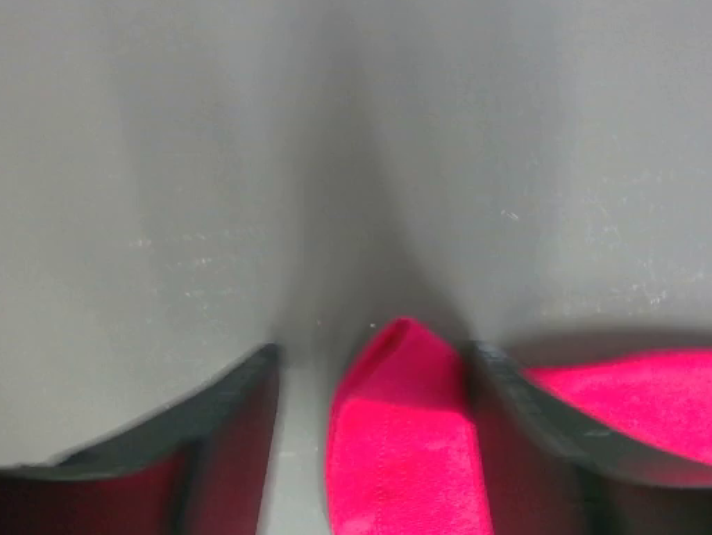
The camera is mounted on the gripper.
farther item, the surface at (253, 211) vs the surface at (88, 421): the surface at (88, 421)
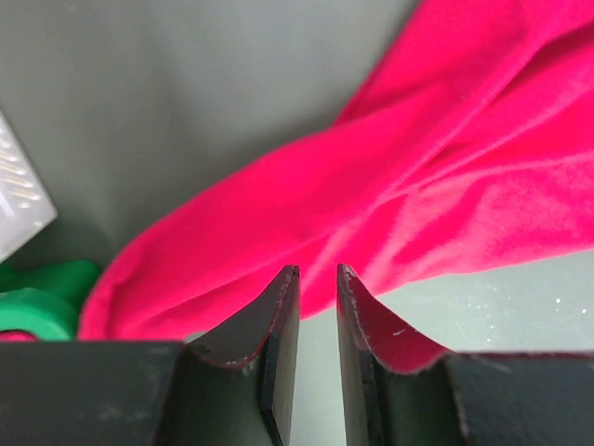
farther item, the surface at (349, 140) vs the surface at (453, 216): the surface at (453, 216)
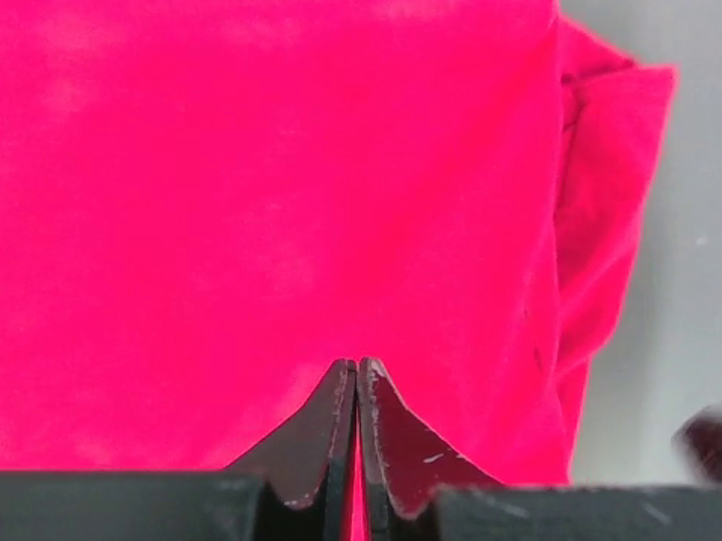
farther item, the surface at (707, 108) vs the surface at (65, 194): the surface at (707, 108)
